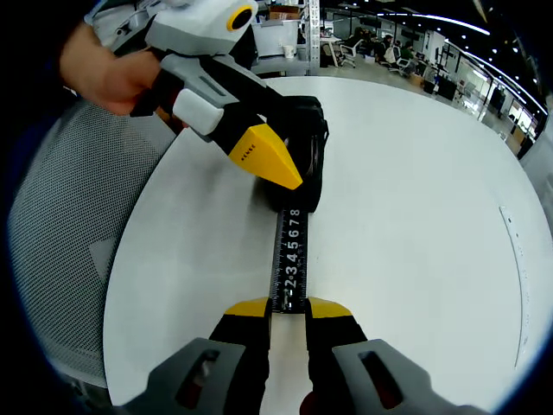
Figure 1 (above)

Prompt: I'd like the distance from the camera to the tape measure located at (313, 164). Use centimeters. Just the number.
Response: 13.1

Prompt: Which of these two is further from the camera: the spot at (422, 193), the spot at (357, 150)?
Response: spot at (357, 150)

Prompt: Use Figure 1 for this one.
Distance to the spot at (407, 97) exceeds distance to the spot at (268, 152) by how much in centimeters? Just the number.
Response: 23.1

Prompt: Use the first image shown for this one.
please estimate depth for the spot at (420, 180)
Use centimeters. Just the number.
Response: 17.9

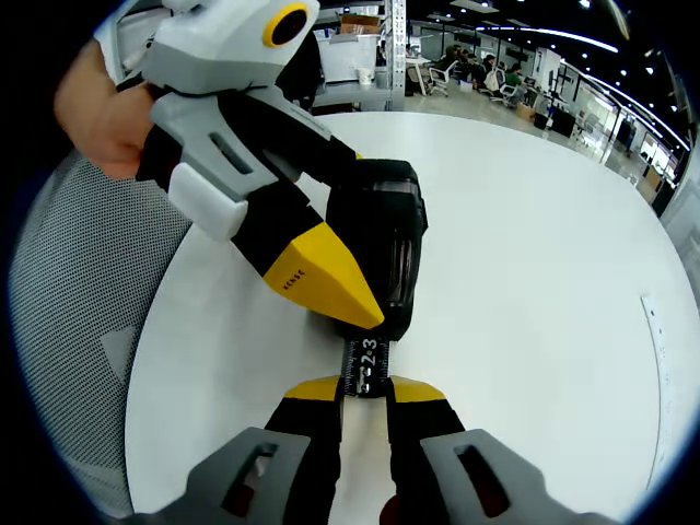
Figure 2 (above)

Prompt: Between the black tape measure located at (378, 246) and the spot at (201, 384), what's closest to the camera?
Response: black tape measure located at (378, 246)

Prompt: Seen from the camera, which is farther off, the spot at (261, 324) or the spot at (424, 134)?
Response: spot at (424, 134)

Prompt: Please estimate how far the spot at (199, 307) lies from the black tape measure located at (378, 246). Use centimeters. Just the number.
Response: 15.8

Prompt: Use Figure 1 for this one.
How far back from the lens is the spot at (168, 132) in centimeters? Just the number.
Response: 27.3

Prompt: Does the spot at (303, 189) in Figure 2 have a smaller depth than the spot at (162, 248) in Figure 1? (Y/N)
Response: N

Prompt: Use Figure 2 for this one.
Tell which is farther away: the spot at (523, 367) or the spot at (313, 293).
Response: spot at (523, 367)

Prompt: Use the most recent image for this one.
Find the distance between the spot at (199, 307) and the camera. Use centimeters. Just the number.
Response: 15.9

